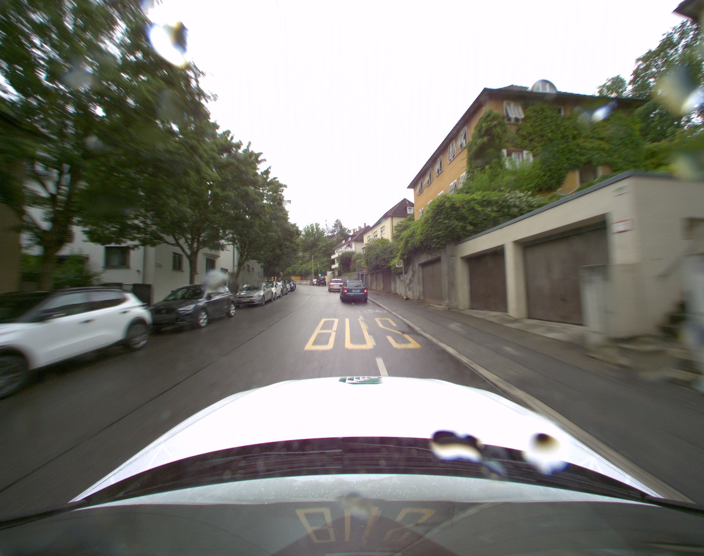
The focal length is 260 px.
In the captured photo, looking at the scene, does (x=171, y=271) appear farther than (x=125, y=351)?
Yes

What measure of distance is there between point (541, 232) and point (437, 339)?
3.95 metres

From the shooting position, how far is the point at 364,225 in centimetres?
7017

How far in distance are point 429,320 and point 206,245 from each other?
529 inches

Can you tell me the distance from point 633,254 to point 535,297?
2.88m

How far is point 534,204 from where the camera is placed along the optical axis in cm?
1139

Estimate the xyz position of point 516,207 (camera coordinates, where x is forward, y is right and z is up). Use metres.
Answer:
(11.30, 6.85, 2.90)

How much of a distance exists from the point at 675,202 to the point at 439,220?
6935 mm

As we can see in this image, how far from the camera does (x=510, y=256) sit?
8.12m

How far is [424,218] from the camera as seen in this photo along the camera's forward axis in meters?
13.1

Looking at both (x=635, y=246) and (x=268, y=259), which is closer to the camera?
(x=635, y=246)

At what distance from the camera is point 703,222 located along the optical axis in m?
5.30

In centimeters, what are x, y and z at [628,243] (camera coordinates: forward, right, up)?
(487, 502, 60)

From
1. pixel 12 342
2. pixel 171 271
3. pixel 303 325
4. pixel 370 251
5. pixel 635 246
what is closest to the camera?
pixel 12 342

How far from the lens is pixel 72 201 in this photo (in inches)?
286

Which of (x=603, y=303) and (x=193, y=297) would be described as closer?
(x=603, y=303)

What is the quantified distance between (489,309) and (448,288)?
2.20 metres

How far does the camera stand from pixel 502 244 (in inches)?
335

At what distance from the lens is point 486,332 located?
6.64 m

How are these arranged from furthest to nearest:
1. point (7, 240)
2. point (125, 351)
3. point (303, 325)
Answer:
1. point (7, 240)
2. point (303, 325)
3. point (125, 351)

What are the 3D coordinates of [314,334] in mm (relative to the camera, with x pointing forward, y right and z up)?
(7345, -1175, -1592)

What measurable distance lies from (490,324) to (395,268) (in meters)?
12.4

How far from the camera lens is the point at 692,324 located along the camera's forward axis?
3.34 metres
